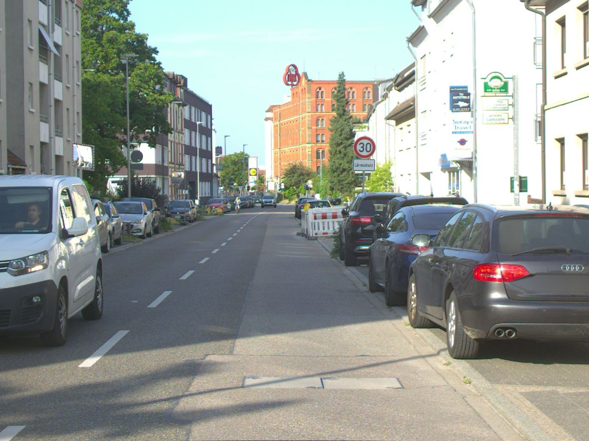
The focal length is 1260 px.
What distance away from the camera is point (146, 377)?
10.6 metres

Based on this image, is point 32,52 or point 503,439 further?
point 32,52

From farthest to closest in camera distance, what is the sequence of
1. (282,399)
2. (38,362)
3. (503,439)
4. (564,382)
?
1. (38,362)
2. (564,382)
3. (282,399)
4. (503,439)

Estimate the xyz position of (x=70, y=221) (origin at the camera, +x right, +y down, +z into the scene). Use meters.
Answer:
(-2.39, 0.01, 13.48)

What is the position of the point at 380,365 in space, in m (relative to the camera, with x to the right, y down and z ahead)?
(0.77, 1.30, 11.37)

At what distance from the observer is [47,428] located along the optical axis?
8251 mm

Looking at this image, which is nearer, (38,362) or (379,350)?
(38,362)

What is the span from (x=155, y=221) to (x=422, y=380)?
127 ft

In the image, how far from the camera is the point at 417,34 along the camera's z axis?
63925 mm

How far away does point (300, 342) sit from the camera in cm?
1305

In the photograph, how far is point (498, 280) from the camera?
35.5ft

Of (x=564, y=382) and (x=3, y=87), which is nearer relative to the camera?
(x=564, y=382)

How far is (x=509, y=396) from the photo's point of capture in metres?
9.53

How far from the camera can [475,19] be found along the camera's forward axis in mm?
48552

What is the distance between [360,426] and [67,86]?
55.5 meters

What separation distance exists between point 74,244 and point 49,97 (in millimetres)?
45117

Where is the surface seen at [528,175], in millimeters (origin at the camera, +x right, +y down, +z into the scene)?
(7163, -1367, 38755)

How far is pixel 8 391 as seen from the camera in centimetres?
984

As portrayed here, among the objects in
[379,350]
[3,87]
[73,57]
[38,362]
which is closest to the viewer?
[38,362]

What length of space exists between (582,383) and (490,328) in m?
0.96

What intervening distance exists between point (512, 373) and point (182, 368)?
286 centimetres

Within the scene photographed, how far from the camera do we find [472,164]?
49358mm

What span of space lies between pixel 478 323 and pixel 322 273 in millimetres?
13593
